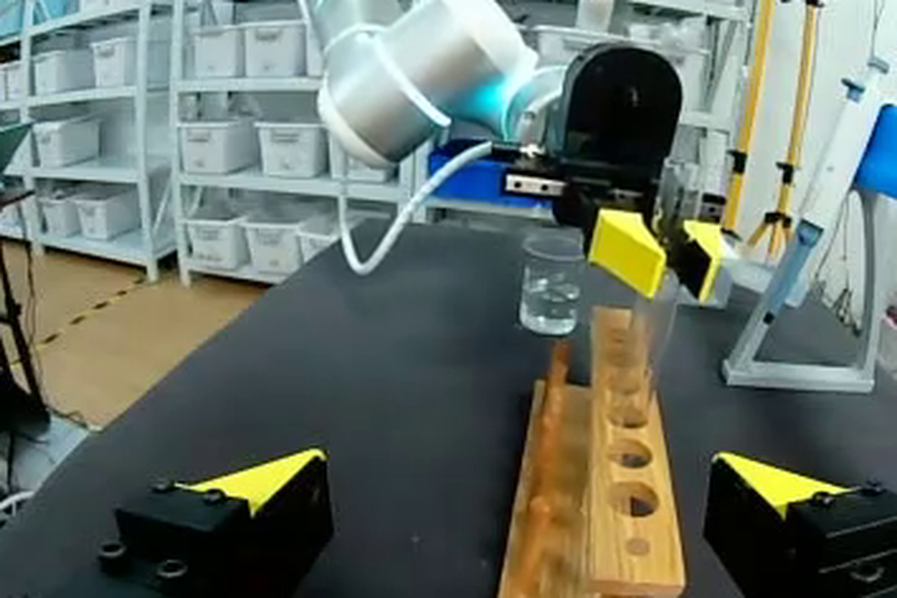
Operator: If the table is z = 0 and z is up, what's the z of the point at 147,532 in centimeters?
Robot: 17.5 centimetres
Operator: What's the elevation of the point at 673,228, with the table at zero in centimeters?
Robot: 17.9 centimetres
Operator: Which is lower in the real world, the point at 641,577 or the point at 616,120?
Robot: the point at 641,577
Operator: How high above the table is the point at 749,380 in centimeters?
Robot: 0.0 centimetres
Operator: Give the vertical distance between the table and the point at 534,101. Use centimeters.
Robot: 22.1 centimetres
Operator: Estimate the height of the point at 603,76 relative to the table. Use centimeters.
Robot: 24.4 centimetres
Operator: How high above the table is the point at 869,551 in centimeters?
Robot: 18.4 centimetres
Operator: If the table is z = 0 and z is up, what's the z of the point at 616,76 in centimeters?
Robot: 24.5 centimetres
